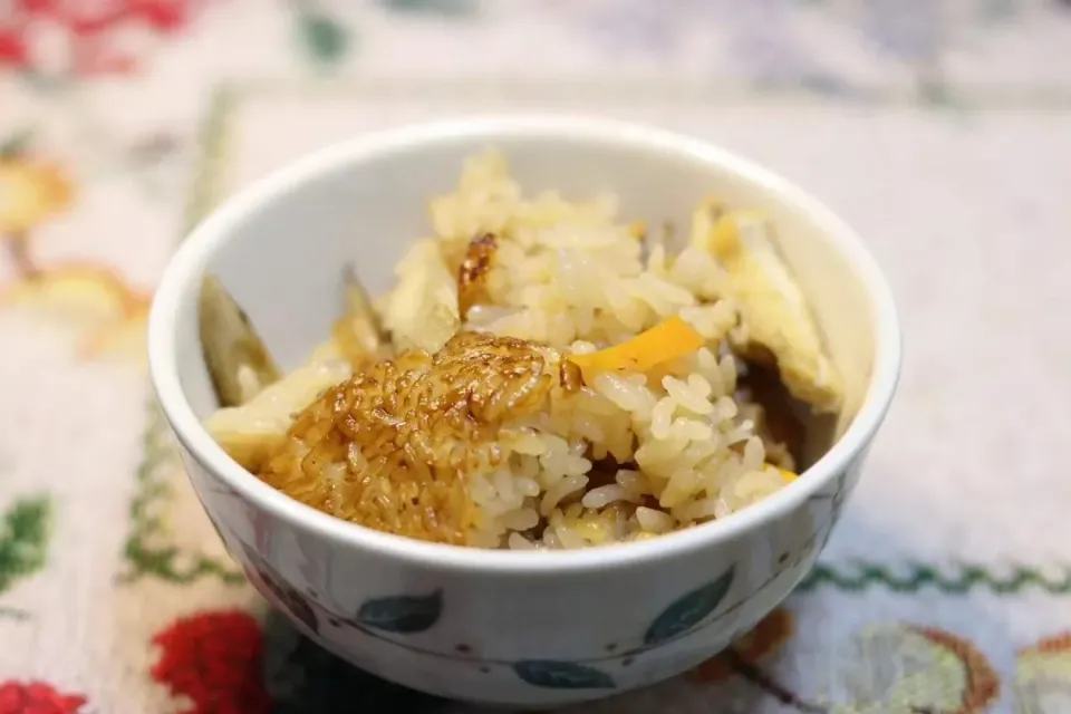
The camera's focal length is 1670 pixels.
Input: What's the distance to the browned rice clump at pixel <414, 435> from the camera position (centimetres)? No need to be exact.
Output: 23 centimetres
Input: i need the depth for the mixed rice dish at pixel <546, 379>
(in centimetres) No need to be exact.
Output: 24 centimetres
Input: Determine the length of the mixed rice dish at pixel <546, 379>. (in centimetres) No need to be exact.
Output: 9 centimetres
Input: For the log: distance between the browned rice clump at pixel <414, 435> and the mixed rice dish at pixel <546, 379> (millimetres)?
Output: 20 millimetres
